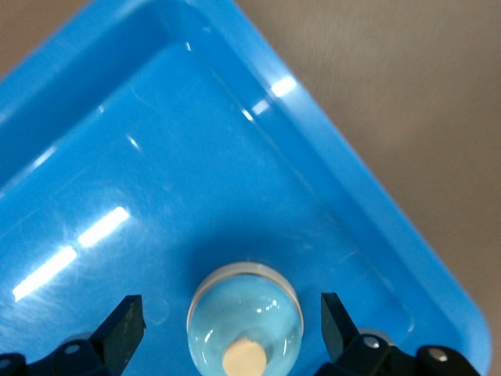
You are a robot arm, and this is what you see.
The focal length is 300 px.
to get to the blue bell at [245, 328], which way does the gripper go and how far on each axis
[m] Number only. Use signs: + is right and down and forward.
0.007, 0.001, -0.026

